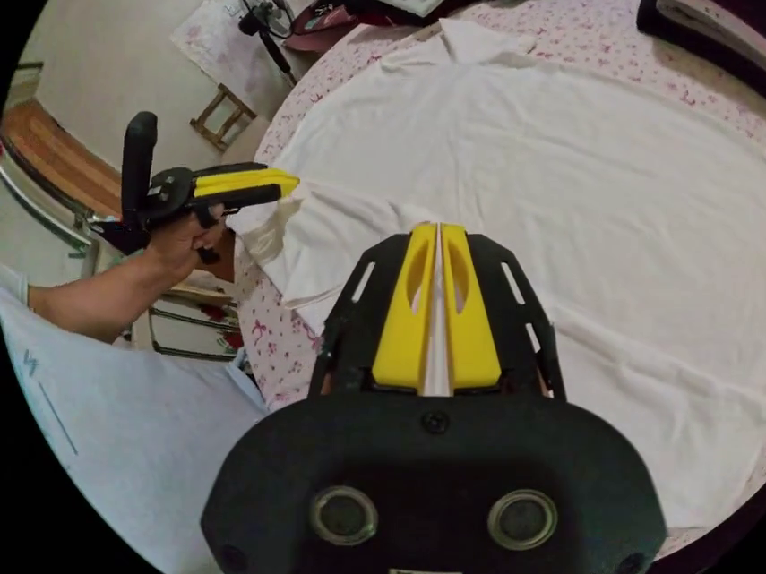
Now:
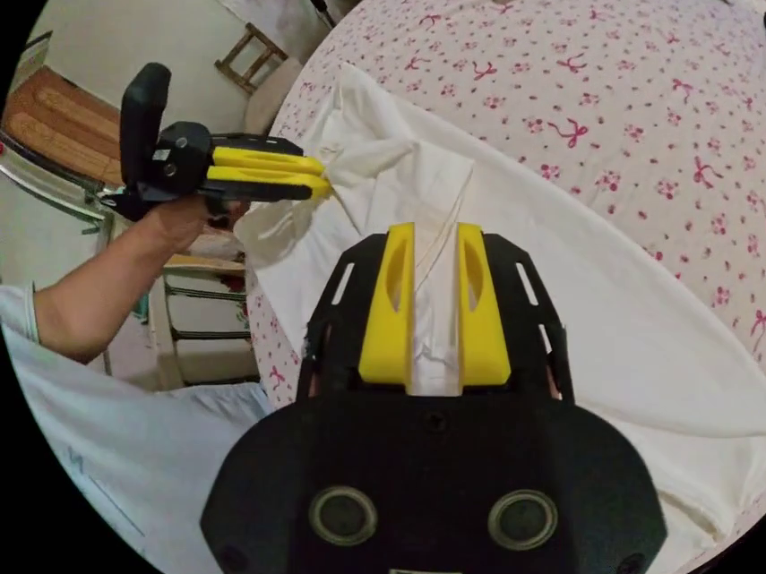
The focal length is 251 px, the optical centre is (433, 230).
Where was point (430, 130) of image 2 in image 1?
[377, 120]
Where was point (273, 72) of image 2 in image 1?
[243, 131]
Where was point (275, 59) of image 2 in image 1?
[245, 118]
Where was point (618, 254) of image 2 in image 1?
[505, 149]
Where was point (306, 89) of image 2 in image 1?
[285, 120]
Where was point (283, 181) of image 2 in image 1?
moved
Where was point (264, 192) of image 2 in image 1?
moved
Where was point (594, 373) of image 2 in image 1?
[511, 222]
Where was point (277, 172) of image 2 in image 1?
moved
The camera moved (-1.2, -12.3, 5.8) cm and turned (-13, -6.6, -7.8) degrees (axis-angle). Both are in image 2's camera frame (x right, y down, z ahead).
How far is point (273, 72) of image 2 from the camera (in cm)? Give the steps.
Match in image 1: (243, 131)
Lens distortion: too large to triangulate
Estimated depth ≈ 96.9 cm
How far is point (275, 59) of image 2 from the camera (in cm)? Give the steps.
Match in image 1: (245, 118)
Lens distortion: too large to triangulate
Estimated depth ≈ 95.6 cm
